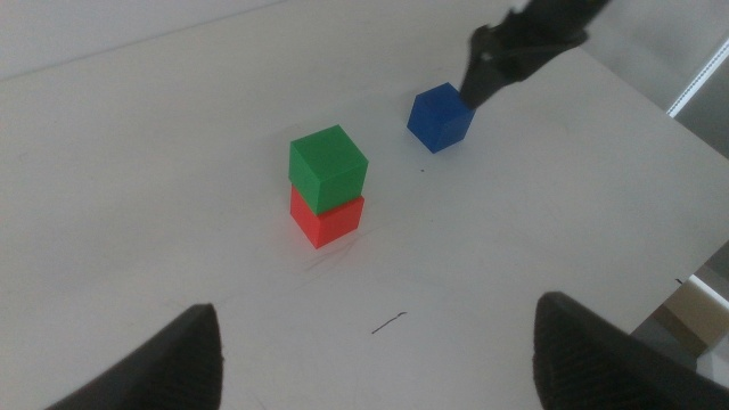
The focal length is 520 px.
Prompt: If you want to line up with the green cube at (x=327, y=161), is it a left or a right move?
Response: Left.

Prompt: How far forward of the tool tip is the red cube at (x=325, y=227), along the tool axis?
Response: 35.4 cm.

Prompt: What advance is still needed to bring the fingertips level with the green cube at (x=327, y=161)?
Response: 32.7 cm.

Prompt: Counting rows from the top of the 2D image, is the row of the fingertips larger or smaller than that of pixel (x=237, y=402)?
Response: Smaller.

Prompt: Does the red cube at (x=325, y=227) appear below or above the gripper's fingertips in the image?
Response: Above.

